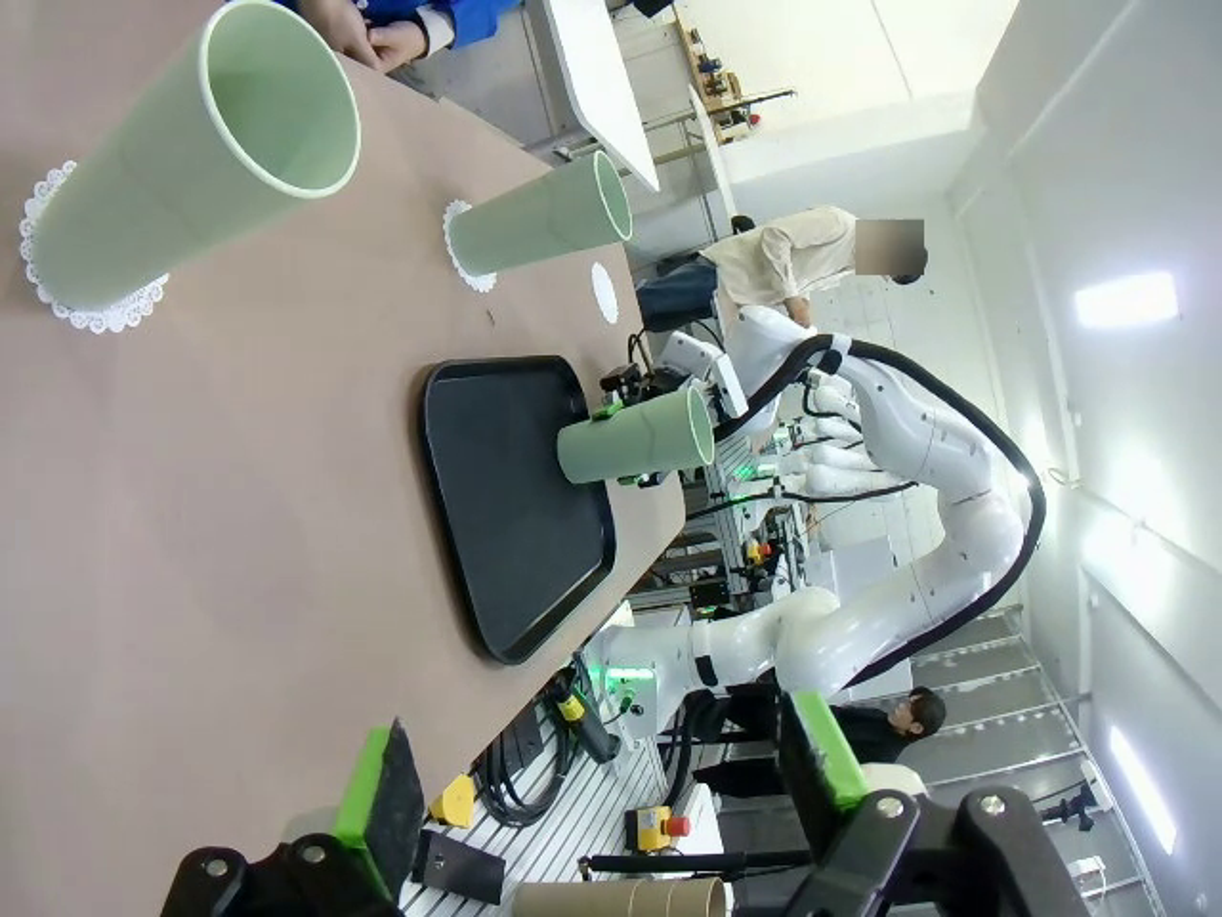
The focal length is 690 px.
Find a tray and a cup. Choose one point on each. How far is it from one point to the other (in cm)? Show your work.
Tray: at (531, 535), depth: about 66.8 cm
Cup: at (252, 119), depth: about 24.4 cm
Difference in the image plane: about 22.9 cm
Depth difference = 66.8 - 24.4 = 42.4 cm
Straight-line distance = sqrt(difference in the image plane^2 + depth difference^2) = sqrt(22.9^2 + 42.4^2) = 48.2 cm
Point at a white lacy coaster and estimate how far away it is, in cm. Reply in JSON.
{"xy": [125, 314], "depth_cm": 28.2}
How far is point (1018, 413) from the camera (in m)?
3.887
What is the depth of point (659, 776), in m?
1.255
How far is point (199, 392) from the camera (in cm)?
32.6
